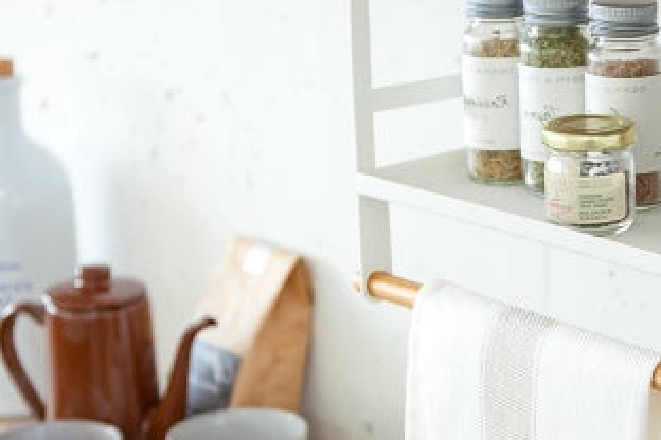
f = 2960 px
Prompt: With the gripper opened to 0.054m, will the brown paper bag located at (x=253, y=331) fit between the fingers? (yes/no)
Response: No.

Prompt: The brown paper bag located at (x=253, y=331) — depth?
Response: 1.97m.

